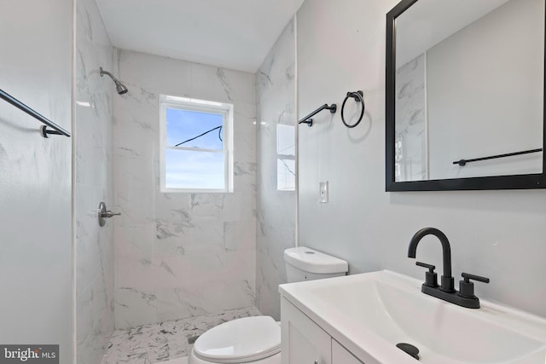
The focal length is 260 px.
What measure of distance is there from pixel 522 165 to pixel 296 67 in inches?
58.4

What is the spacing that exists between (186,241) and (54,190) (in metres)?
1.39

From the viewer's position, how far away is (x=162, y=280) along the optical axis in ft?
7.77

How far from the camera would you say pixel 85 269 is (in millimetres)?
1550

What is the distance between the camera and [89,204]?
5.31 ft

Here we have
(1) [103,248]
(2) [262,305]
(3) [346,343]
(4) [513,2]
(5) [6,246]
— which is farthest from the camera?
(2) [262,305]

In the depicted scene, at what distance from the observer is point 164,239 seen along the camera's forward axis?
238cm

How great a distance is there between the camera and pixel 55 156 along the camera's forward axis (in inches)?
46.8

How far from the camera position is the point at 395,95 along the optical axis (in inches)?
40.0

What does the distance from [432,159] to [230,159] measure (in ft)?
6.76

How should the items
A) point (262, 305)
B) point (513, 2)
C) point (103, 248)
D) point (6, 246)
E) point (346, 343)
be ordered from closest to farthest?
point (346, 343)
point (513, 2)
point (6, 246)
point (103, 248)
point (262, 305)

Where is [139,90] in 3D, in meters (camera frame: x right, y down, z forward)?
(-1.18, -0.81, 2.32)

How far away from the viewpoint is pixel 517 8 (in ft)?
2.24

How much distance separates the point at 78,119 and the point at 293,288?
146cm

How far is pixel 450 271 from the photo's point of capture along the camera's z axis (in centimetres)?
74

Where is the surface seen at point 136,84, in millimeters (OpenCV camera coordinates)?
(-1201, -859, 2316)

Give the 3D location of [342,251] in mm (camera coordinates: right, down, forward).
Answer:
(347, 345, 1309)

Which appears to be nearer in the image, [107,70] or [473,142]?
[473,142]

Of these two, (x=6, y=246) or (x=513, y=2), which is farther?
(x=6, y=246)

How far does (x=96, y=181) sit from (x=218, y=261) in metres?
1.29

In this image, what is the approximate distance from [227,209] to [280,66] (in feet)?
4.55

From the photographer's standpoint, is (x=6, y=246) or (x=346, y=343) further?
(x=6, y=246)

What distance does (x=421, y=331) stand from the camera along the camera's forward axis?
0.77m
